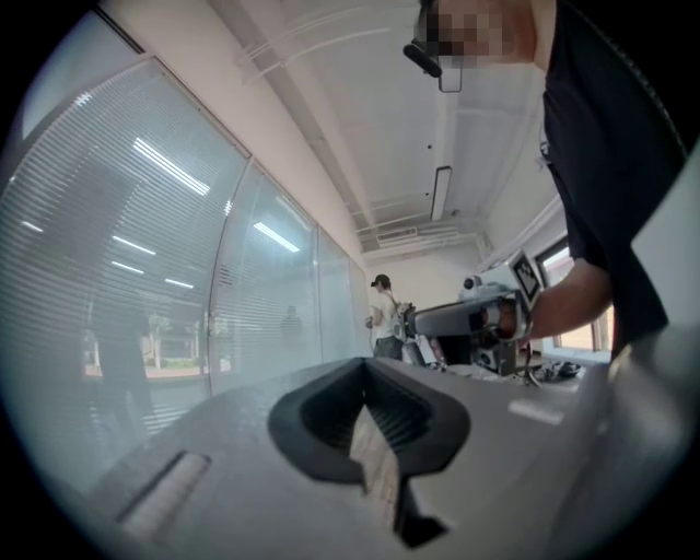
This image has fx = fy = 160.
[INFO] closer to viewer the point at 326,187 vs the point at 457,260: the point at 326,187
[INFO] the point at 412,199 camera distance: 3.41 metres
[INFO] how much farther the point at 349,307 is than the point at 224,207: 1.74 metres
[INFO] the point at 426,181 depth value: 2.90 metres
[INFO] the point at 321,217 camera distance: 2.19 metres
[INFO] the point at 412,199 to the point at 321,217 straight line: 2.36 metres
